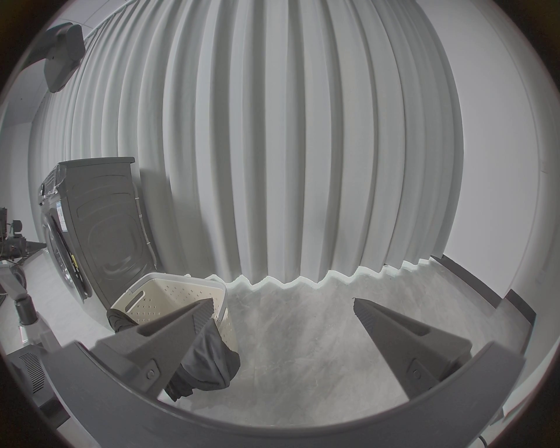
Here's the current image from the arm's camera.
Question: Guess how far point (x=278, y=239) is from the lens. Tell me briefly.
Answer: About 85.3 cm from the camera.

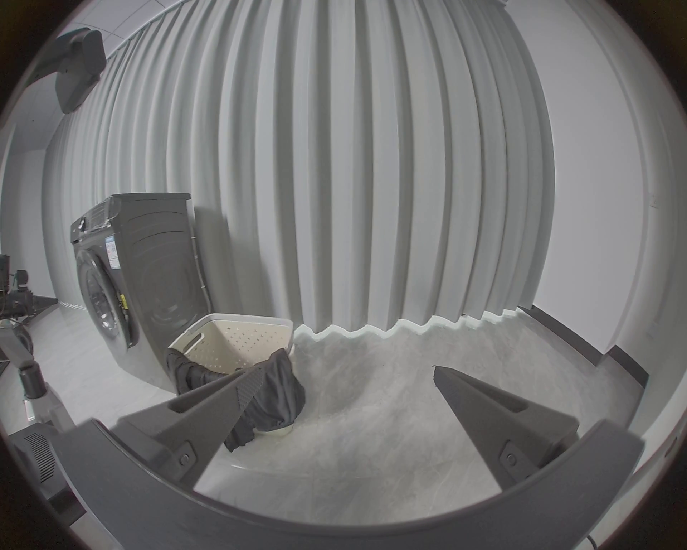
Question: Guess how far the basket @ (x=237, y=345) is from the lens. Tell me briefly.
Answer: About 65.5 cm from the camera.

